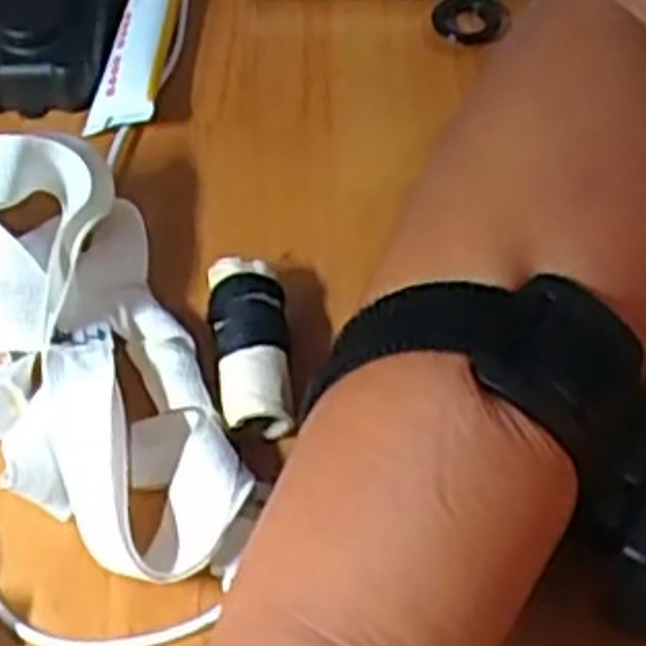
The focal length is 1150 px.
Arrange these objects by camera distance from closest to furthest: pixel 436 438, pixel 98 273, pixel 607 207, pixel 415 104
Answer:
pixel 436 438, pixel 607 207, pixel 98 273, pixel 415 104

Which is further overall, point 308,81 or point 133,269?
point 308,81

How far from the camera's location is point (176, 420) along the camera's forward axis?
1.099 ft

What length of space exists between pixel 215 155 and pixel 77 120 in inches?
2.19

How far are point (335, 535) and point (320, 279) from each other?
4.76 inches

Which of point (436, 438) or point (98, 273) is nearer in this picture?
point (436, 438)

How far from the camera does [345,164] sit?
0.394 meters

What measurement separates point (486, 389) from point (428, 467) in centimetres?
2.5

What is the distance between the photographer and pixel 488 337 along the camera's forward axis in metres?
0.285

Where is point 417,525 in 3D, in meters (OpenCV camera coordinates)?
(0.021, 0.044, 0.263)

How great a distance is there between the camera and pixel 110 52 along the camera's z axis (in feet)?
1.354

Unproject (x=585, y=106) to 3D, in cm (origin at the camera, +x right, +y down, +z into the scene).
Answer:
(7.3, -6.0, 31.9)

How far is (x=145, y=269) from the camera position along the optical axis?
363mm

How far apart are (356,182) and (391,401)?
12.9cm

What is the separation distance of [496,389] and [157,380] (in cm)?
11.0

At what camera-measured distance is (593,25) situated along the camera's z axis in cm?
32.7

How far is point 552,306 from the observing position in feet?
0.950

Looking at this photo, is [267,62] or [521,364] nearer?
[521,364]

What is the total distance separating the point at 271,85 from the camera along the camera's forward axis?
0.415 meters

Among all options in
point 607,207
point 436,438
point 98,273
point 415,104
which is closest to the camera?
point 436,438

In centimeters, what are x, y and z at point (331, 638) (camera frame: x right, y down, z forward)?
(0.2, 6.7, 25.4)

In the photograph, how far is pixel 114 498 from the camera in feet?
1.029
